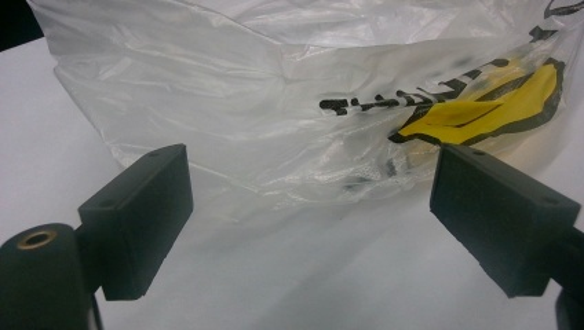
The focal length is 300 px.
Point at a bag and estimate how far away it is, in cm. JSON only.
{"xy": [313, 95], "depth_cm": 13.8}
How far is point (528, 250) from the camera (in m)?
0.06
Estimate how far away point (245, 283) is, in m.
0.13
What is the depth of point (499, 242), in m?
0.07
